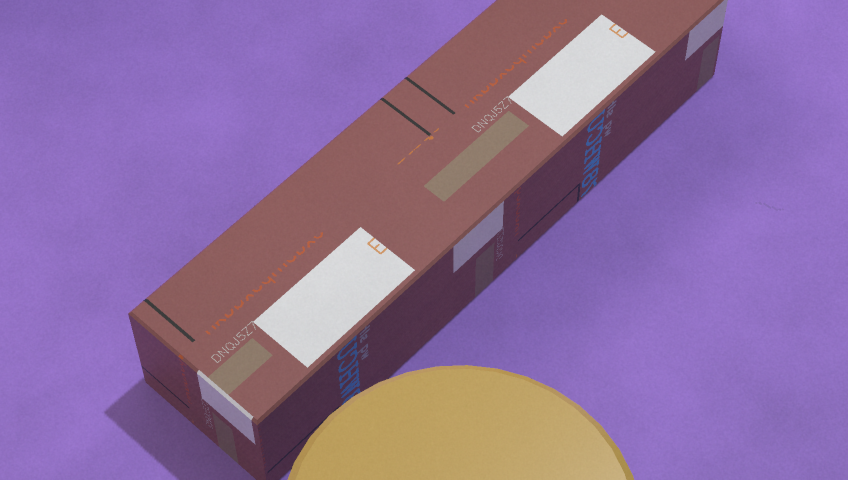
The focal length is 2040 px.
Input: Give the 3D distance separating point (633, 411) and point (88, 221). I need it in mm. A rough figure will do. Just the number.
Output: 167
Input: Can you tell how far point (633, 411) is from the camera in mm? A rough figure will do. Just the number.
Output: 555
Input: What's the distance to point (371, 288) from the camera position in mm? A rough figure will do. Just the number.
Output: 532
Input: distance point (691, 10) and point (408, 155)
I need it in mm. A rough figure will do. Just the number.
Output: 95
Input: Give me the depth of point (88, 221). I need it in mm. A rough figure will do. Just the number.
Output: 590
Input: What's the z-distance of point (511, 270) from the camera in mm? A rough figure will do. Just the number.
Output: 580
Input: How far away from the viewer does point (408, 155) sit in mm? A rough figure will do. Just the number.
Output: 555
